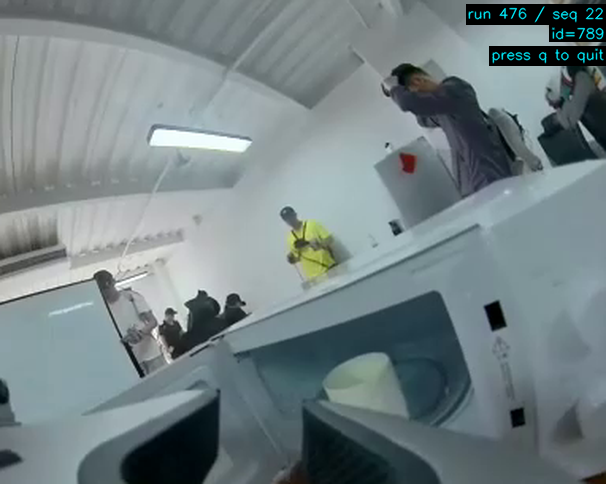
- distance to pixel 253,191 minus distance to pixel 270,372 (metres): 3.21
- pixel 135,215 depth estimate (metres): 3.08
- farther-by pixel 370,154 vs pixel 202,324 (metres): 1.36
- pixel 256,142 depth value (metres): 3.22
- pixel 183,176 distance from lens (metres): 3.00
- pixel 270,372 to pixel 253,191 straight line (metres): 3.42
